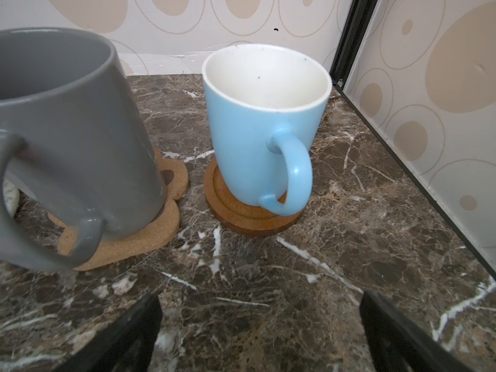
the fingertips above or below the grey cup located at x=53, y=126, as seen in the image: Below.
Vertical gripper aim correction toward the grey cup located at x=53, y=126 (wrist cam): Up.
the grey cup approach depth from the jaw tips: 3.3 cm.
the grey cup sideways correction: Left 9.0 cm.
